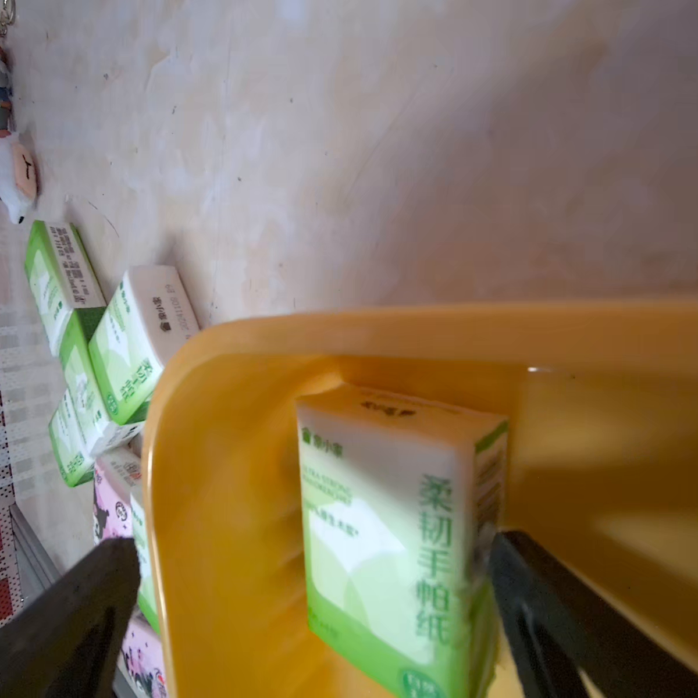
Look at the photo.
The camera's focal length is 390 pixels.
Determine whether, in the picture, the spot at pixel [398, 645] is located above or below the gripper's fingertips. The spot at pixel [398, 645] appears below the gripper's fingertips in the picture.
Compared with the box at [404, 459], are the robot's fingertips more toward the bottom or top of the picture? The robot's fingertips are closer to the bottom edge than the box at [404, 459].
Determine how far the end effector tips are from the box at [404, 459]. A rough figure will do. 4 cm in a straight line.
